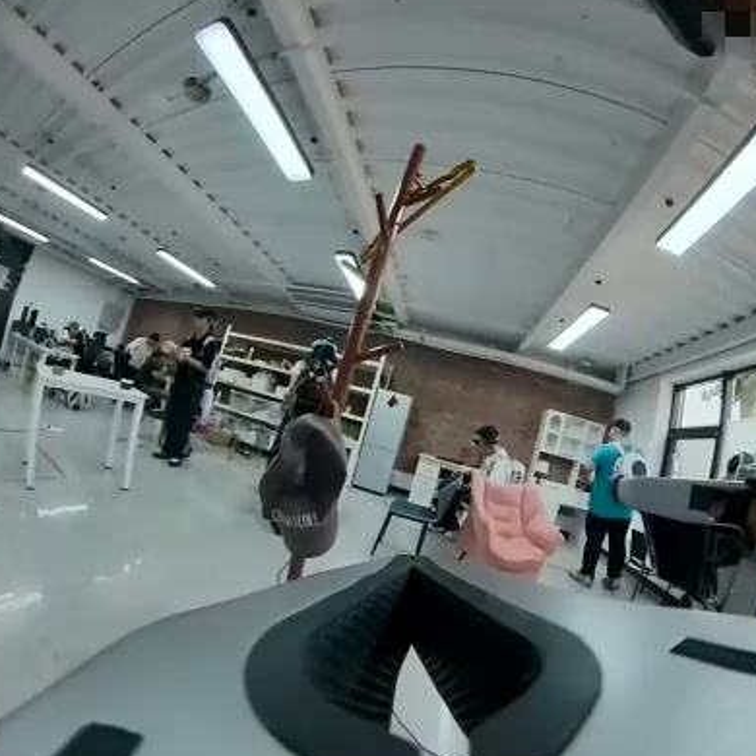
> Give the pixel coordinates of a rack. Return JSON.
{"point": [378, 282]}
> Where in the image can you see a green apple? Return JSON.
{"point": null}
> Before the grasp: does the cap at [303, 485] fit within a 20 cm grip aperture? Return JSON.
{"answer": true}
